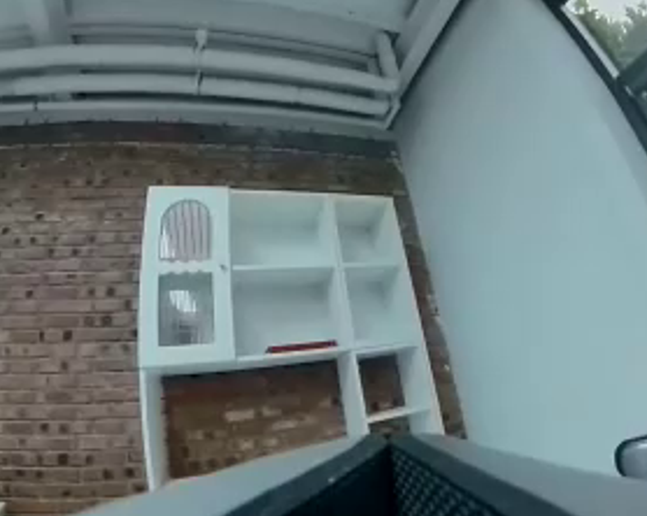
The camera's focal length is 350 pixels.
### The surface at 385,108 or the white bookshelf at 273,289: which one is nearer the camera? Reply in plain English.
Depth-wise, of the surface at 385,108 and the white bookshelf at 273,289, the nearer is the white bookshelf at 273,289.

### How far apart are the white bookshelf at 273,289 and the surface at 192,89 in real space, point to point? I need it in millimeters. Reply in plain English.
The 3D distance between the white bookshelf at 273,289 and the surface at 192,89 comes to 1032 millimeters.

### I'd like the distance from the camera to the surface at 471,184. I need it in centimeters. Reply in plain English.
The surface at 471,184 lies at roughly 153.2 centimeters from the camera.

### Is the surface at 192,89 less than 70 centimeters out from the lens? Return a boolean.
false

